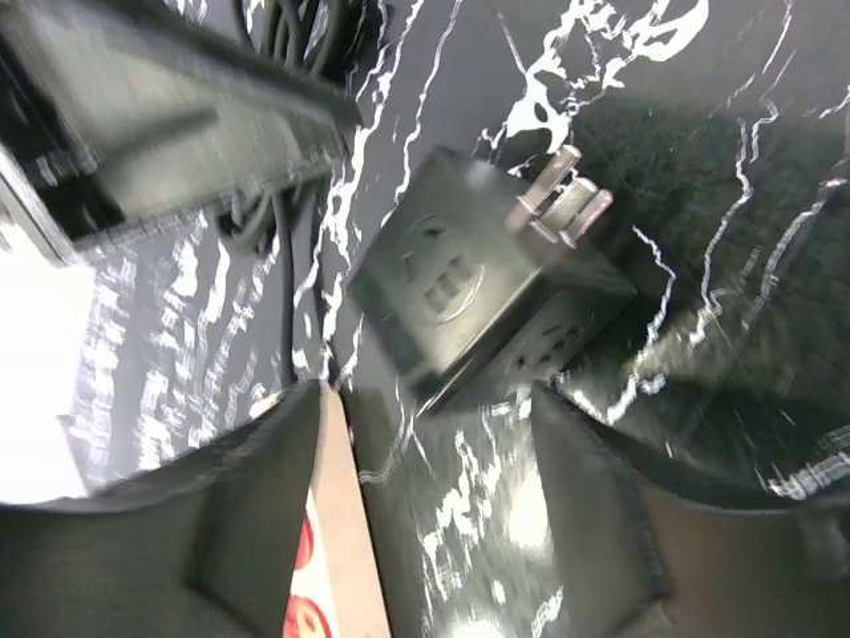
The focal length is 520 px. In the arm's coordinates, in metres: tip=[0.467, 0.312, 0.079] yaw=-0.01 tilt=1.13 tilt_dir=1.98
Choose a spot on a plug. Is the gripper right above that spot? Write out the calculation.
Plug: pixel (458, 286)
Going straight down, the gripper lands at: (424, 392)
Offset right in the image ≈ 0.014 m
Offset up in the image ≈ 0.028 m
Image right, in the arm's axes = (cos(yaw), sin(yaw)) = (cos(-0.01), sin(-0.01)) = (1.000, -0.010)
Image up, in the arm's axes = (-sin(yaw), cos(yaw)) = (0.010, 1.000)
Move = offset right × image right + offset up × image up = 0.014 × (1.000, -0.010) + 0.028 × (0.010, 1.000) = (0.014, 0.028) m
Goal = tip + move = (0.467, 0.312) + (0.014, 0.028) = (0.481, 0.340) m
Length of the move = √(0.014² + 0.028²) = 0.031 m
Lined up (within 0.02 m)? 0.031 ≥ 0.02, so no
